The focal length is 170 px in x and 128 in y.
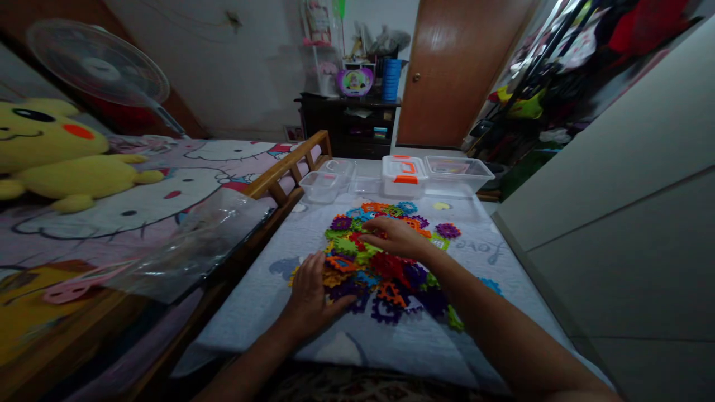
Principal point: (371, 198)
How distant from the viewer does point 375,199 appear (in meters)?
0.586

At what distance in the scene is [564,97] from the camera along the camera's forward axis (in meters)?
1.089

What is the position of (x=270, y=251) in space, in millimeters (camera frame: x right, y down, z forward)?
(-242, 169, 414)

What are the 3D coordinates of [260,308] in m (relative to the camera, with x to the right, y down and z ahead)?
(-0.204, 0.267, 0.317)

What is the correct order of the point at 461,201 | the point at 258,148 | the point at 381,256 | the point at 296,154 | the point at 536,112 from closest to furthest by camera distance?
the point at 381,256 < the point at 461,201 < the point at 296,154 < the point at 258,148 < the point at 536,112

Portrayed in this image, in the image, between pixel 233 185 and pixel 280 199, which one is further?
pixel 233 185

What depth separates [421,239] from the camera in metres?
0.276

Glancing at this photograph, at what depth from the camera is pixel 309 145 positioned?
79.5cm

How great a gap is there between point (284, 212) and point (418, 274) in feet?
1.761

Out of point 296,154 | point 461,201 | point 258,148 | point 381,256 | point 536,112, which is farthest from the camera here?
point 536,112

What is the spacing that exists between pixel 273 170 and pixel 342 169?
0.224 m

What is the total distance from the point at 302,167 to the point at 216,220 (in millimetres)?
499

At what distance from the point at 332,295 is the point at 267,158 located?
960 millimetres

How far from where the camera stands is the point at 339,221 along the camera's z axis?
0.472m

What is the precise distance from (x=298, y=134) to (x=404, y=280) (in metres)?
2.709

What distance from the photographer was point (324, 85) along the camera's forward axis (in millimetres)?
1521

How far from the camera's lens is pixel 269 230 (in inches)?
22.47

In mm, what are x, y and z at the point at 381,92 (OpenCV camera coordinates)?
(87, -1313, 1618)

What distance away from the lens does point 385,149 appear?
6.148ft

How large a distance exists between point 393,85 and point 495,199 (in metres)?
1.538

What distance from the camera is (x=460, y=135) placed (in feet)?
7.119

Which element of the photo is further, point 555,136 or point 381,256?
point 555,136

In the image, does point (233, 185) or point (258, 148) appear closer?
point (233, 185)
